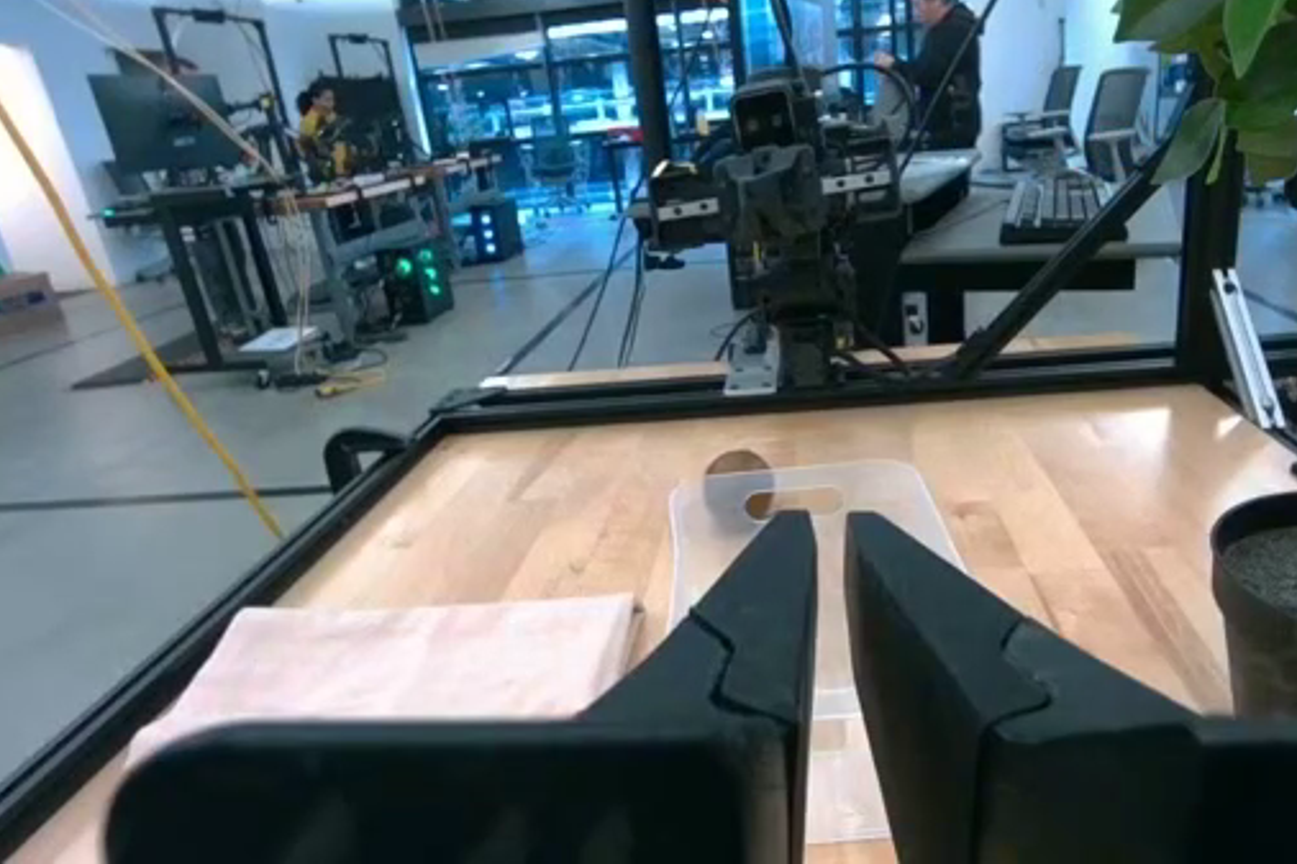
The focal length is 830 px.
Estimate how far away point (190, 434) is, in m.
3.24
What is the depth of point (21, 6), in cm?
388.5
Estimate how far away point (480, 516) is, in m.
0.64
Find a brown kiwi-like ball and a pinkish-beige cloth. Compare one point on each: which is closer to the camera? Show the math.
Brown kiwi-like ball: at (736, 462), depth ≈ 58.9 cm
Pinkish-beige cloth: at (513, 660), depth ≈ 43.5 cm
Comparison: 43.5 < 58.9
Closer: pinkish-beige cloth
